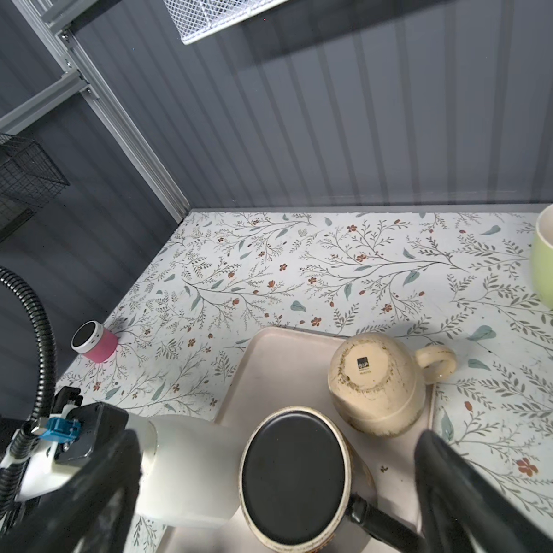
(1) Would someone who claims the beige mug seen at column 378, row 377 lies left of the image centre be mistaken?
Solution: yes
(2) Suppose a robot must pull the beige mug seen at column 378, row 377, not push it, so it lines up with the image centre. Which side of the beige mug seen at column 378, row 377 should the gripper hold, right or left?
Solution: left
